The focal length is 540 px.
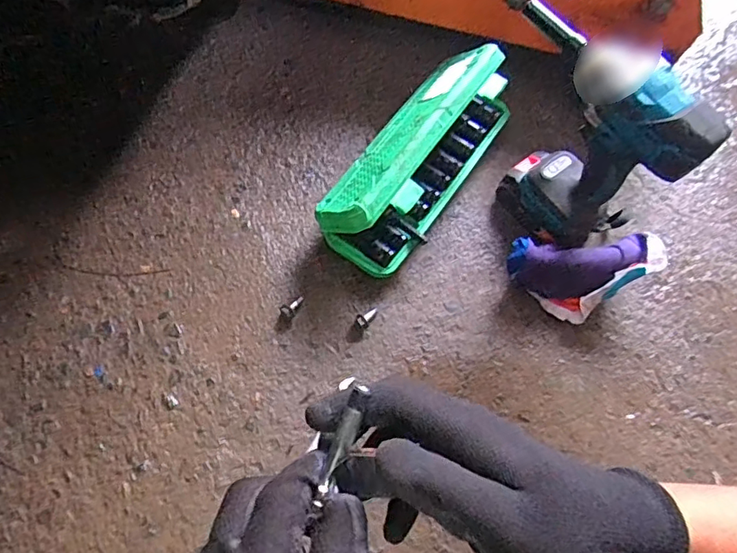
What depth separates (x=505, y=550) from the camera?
234 mm

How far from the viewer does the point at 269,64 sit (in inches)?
28.04

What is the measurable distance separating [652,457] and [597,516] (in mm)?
376

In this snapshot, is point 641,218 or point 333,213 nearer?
point 333,213

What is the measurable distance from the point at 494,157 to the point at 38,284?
0.558 meters

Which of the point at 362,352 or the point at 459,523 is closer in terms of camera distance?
the point at 459,523

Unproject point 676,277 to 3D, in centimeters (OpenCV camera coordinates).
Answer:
(35.9, 0.0, 63.9)

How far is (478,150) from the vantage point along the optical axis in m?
0.652

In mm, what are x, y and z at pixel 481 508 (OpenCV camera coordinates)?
(48, 100, 236)

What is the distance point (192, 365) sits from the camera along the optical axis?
0.561 metres

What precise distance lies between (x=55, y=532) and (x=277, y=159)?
45.3 cm

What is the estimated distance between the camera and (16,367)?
0.547 m

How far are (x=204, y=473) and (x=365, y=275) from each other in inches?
10.43

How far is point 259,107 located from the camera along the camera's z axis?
68.7 centimetres

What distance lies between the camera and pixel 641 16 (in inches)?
24.75

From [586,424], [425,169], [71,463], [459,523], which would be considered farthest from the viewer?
[425,169]

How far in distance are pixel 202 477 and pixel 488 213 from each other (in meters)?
0.430

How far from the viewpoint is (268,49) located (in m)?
0.720

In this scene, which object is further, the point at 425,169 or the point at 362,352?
the point at 425,169

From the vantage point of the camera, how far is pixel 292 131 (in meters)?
0.675

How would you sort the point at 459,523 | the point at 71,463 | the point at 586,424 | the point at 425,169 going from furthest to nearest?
1. the point at 425,169
2. the point at 586,424
3. the point at 71,463
4. the point at 459,523

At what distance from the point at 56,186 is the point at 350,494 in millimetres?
544

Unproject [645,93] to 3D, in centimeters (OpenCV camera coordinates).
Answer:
(22.7, -15.1, 44.5)
